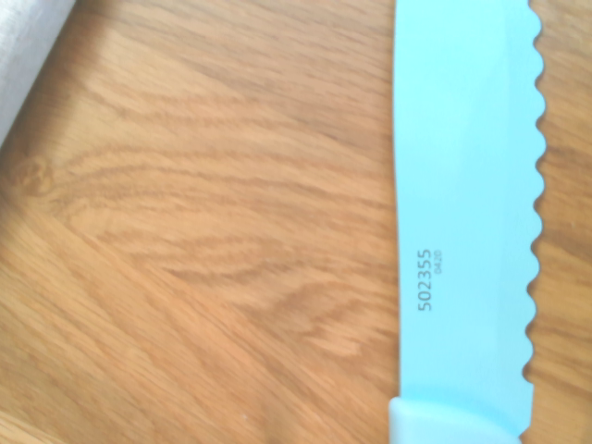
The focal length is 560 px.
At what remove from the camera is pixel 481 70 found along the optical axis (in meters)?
0.138

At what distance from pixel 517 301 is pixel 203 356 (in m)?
0.079

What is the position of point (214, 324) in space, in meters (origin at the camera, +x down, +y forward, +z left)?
(0.027, 0.141, 0.021)

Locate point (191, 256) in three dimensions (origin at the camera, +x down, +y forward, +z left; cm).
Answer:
(1.0, 14.1, 2.7)

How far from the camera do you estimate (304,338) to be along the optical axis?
0.141 metres

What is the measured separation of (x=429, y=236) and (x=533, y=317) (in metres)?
0.032

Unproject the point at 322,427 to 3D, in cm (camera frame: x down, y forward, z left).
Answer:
(5.3, 14.2, -0.6)

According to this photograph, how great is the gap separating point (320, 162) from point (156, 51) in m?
0.049

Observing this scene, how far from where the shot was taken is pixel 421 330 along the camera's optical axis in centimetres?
13.8

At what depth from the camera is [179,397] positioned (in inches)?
5.58

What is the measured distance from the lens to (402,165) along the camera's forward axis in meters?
0.140

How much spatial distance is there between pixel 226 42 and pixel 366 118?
1.57 inches

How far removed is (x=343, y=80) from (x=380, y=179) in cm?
2.6

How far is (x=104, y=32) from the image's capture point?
0.140 m

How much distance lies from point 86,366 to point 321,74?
0.094 m

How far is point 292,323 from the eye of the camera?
0.464 ft

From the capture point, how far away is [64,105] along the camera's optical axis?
0.461 ft

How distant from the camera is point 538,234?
13.9 cm
